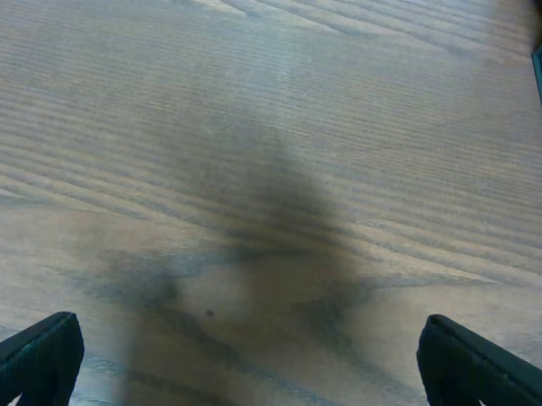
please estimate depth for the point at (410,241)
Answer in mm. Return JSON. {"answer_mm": 216}
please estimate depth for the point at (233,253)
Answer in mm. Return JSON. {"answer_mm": 198}
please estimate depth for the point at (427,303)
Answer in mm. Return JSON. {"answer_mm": 202}
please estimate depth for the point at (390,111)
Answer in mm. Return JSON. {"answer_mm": 257}
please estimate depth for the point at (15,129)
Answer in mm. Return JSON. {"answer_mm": 212}
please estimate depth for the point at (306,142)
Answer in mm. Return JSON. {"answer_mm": 236}
